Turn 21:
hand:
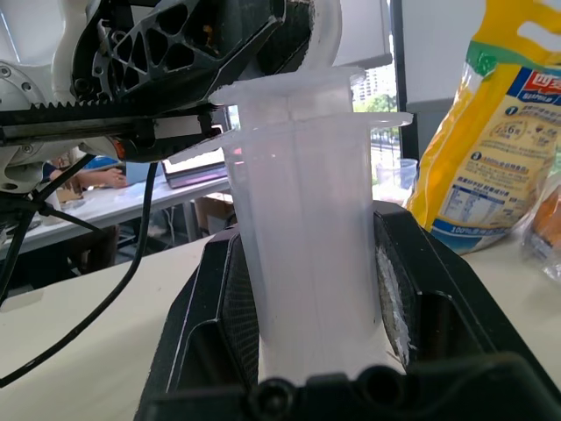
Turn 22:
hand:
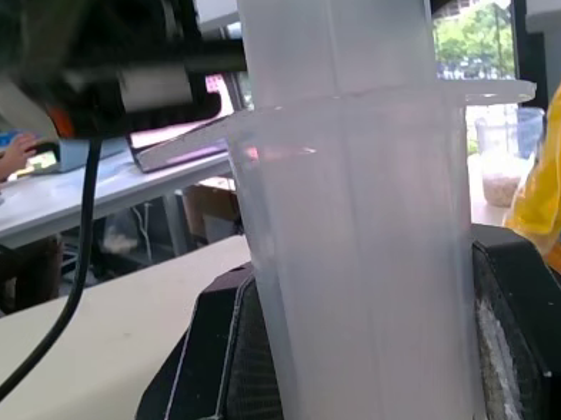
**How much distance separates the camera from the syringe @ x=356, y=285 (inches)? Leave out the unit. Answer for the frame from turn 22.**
3.1

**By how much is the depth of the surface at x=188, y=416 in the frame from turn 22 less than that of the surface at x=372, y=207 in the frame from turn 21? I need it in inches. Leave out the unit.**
0.9

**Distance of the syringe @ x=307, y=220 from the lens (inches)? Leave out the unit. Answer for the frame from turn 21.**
3.0

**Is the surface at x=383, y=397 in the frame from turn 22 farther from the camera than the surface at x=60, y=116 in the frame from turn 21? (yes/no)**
no

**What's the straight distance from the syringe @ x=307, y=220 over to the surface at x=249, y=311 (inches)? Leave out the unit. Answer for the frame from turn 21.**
1.0

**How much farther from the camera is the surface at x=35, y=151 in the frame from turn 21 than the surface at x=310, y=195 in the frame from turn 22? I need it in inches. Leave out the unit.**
3.6

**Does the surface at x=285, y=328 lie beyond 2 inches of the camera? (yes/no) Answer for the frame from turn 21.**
yes

